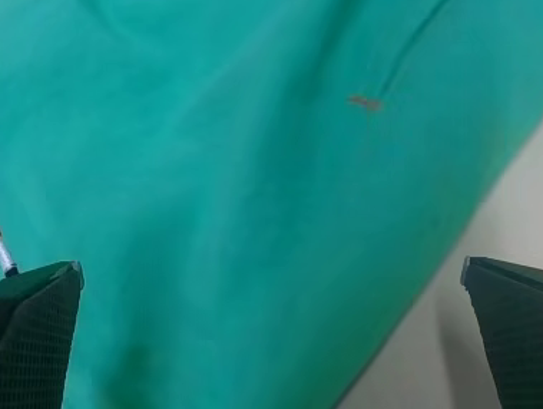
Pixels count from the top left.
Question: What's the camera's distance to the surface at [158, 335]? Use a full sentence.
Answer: The image puts the surface at [158, 335] at a depth of 0.126 meters.

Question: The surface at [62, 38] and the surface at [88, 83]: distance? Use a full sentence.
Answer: The surface at [62, 38] and the surface at [88, 83] sit about 0.021 meters from each other.

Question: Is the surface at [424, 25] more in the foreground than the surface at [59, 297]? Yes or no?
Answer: no

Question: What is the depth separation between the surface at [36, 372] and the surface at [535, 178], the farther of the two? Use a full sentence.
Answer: The difference in camera distance, the surface at [535, 178] minus the surface at [36, 372], is 0.048 meters.

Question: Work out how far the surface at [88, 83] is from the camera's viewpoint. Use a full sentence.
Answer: In this image, the depth of the surface at [88, 83] is roughly 0.173 meters.

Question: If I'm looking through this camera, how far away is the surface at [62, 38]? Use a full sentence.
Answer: In this image, the depth of the surface at [62, 38] is roughly 0.180 meters.

